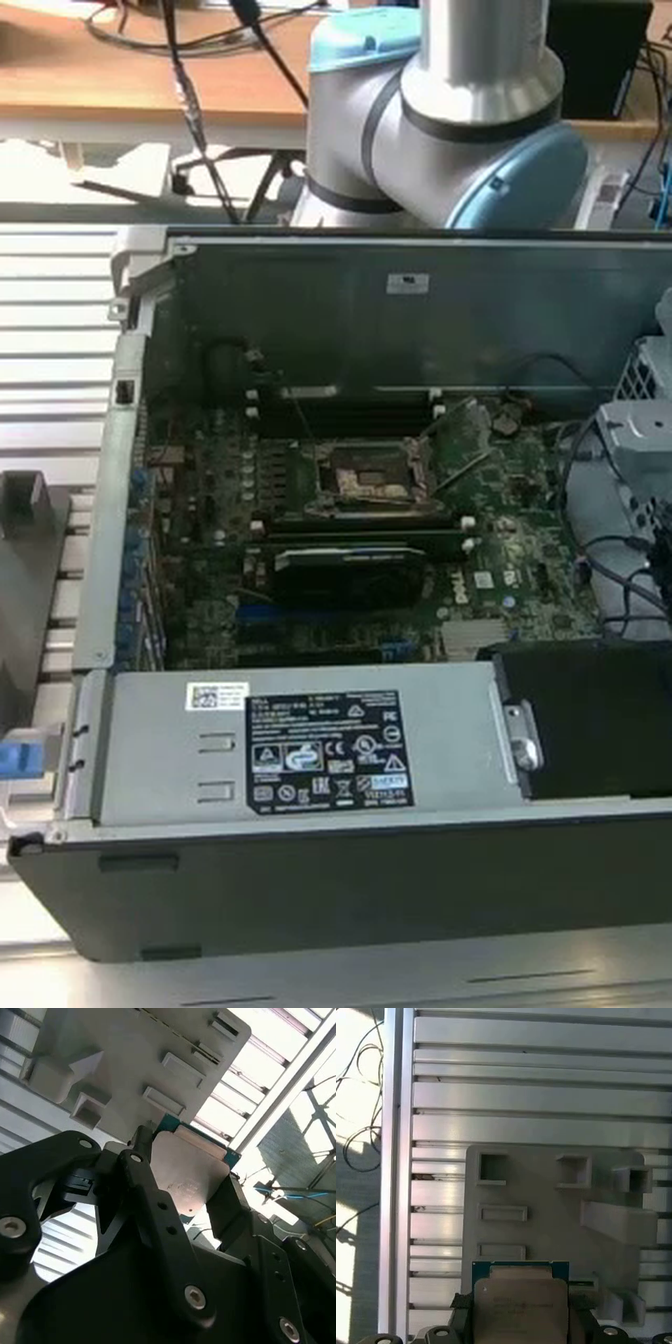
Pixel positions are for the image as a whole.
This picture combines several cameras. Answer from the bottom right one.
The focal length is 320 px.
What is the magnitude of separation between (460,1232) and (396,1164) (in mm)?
114

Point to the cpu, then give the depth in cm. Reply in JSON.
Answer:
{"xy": [521, 1321], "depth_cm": 13.7}

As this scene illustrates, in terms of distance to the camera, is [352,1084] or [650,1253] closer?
[650,1253]

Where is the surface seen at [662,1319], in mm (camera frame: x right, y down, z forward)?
(201, 182, 399)

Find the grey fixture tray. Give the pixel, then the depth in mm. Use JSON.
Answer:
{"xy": [550, 1206], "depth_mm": 387}

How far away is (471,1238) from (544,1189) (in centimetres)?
10.5

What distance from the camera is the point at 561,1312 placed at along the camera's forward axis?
0.451 ft

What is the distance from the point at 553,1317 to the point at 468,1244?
25.2 centimetres

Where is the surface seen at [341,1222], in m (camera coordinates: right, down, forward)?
(-0.614, 0.175, 1.196)

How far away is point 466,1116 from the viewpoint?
0.390m

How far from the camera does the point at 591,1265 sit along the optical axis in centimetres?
38.9

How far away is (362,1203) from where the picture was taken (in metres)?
1.198

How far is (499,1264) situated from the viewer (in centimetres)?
16.1

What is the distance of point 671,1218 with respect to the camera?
1.311 feet

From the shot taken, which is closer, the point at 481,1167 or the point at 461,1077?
the point at 481,1167

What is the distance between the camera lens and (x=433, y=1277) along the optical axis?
1.270ft

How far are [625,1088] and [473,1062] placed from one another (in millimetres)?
191

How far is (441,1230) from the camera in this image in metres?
0.387

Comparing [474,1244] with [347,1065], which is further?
[347,1065]

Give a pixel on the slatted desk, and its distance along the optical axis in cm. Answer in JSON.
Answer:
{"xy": [526, 1083], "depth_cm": 39.7}
